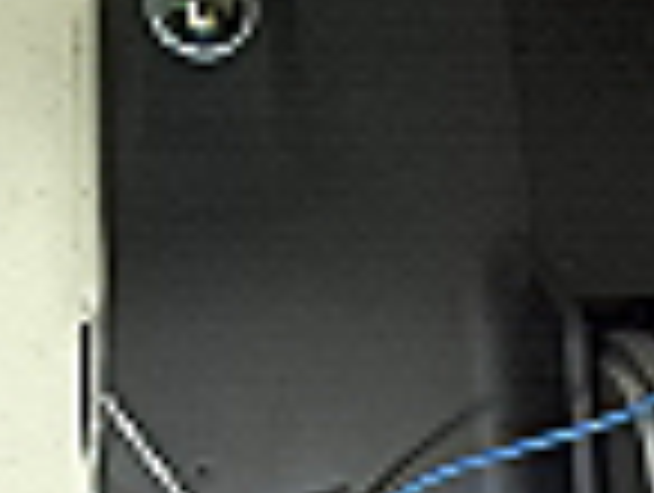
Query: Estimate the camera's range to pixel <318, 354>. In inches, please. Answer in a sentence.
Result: From the viewpoint of this photo, pixel <318, 354> is 16.5 inches away.
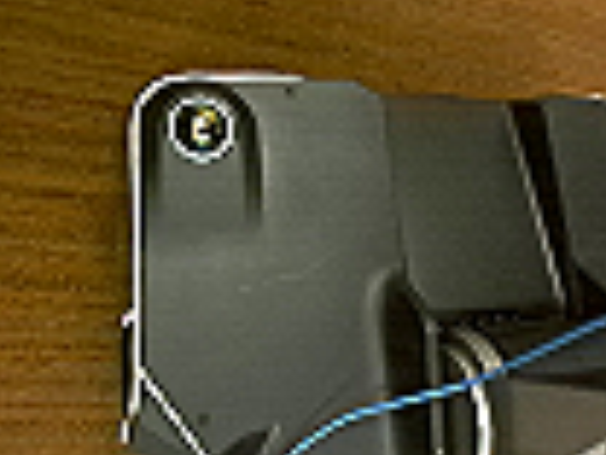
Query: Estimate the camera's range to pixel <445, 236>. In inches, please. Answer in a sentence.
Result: From the viewpoint of this photo, pixel <445, 236> is 20.5 inches away.
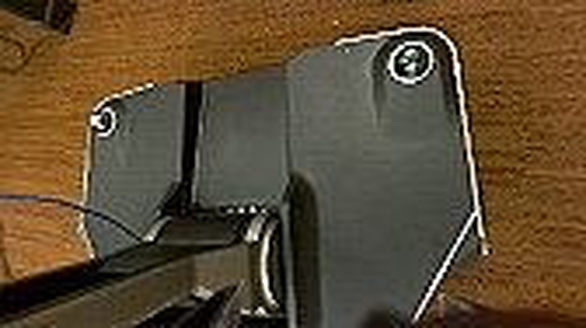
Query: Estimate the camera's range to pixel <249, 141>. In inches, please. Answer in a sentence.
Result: From the viewpoint of this photo, pixel <249, 141> is 20.5 inches away.
